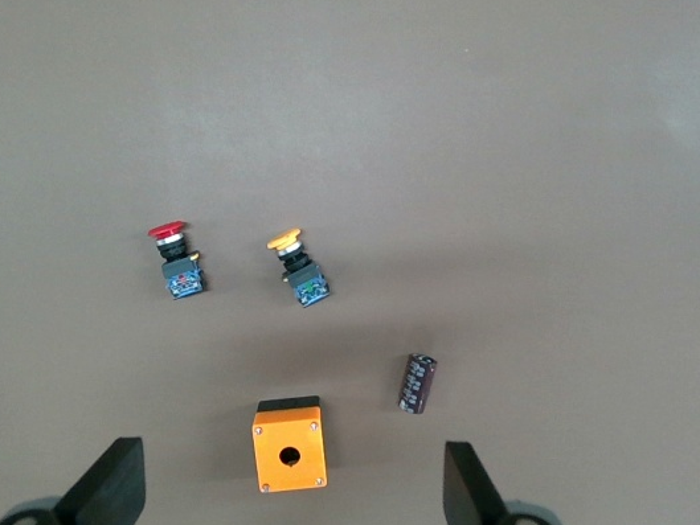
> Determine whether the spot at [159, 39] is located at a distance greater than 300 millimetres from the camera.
Yes.
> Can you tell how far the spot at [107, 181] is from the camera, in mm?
Approx. 538 millimetres.
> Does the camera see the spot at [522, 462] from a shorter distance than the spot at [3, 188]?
No.
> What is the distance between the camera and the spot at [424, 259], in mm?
Approx. 573 millimetres.
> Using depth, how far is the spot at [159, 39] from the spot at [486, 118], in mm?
Approx. 352 millimetres.
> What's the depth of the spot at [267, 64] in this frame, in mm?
Approx. 531 millimetres.
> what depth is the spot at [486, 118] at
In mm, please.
Approx. 555 millimetres.
